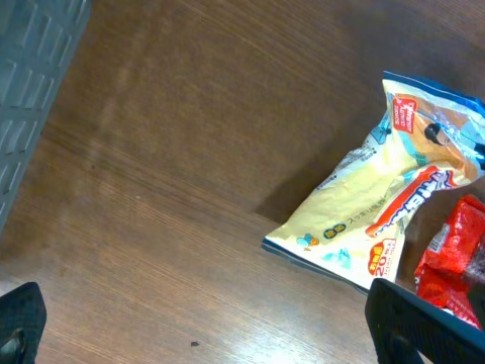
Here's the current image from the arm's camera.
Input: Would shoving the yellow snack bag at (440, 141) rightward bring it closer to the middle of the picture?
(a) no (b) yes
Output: a
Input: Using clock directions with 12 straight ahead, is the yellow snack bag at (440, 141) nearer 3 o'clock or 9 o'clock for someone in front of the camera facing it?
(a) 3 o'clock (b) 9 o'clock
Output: b
